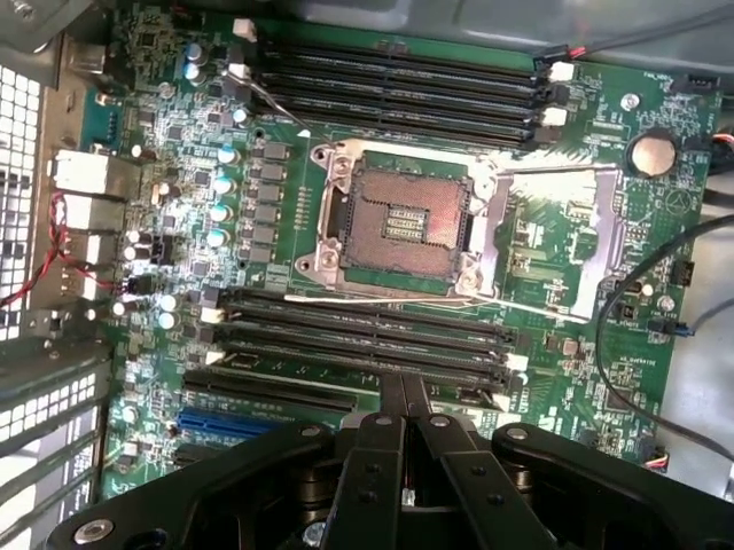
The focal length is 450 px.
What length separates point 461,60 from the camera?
21.8 cm

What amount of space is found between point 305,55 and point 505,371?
18.4cm

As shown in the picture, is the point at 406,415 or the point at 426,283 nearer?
the point at 406,415

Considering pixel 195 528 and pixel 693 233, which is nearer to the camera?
pixel 195 528

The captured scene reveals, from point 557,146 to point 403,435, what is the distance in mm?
175

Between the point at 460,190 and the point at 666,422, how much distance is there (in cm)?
15.5

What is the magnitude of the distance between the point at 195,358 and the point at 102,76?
0.470ft

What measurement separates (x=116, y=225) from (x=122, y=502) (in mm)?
181

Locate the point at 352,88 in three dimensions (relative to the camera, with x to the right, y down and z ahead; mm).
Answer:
(-7, -94, 221)

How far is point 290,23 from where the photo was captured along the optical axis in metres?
0.221

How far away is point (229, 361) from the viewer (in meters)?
0.226

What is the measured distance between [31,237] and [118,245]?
0.040 metres

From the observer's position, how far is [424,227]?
0.736ft

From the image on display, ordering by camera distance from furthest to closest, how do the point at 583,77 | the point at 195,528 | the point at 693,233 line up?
the point at 583,77, the point at 693,233, the point at 195,528

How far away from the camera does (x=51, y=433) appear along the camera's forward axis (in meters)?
0.201

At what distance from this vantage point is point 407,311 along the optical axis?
22.8 centimetres

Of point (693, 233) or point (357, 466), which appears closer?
point (357, 466)

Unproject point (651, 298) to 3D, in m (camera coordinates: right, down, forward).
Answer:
(0.141, 0.009, 0.221)

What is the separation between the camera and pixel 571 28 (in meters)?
0.194

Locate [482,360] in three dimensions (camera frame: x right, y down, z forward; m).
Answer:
(0.058, 0.040, 0.226)

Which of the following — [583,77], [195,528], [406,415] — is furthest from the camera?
[583,77]

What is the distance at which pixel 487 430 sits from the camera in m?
0.230

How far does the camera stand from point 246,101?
0.687ft
